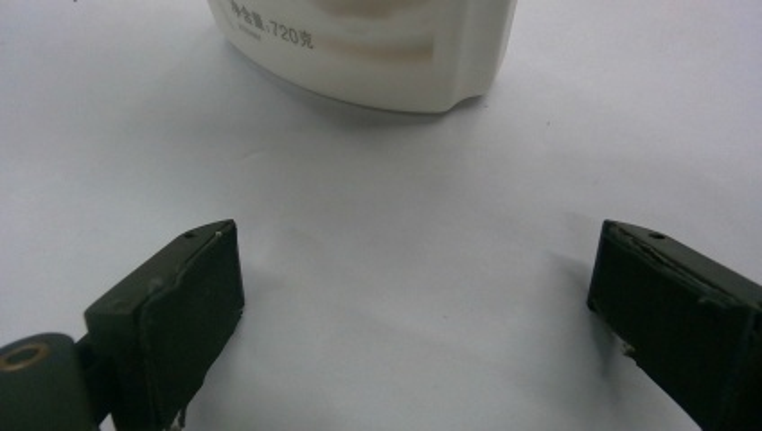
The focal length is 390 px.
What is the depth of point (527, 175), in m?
0.117
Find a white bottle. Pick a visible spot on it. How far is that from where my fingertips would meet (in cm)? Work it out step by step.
Where the fingertips would meet: pixel (411, 237), depth: about 11.2 cm
White bottle: pixel (387, 54), depth: about 10.0 cm
Ahead = object depth - fingertip depth = 10.0 - 11.2 = -1.2 cm
Right of the fingertips: about -0.7 cm
Down from the fingertips: about -4.8 cm
Straight-line distance = sqrt(ahead^2 + right^2 + down^2) = sqrt((-1.2)^2 + (-0.7)^2 + (-4.8)^2) = 5.0 cm
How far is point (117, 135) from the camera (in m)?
0.123
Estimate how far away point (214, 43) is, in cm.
14.1
